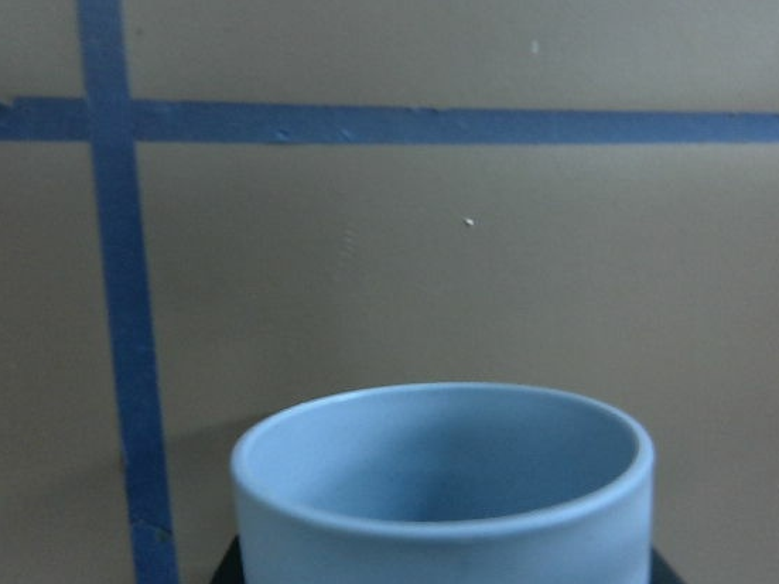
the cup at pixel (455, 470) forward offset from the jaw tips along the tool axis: 0.6 cm
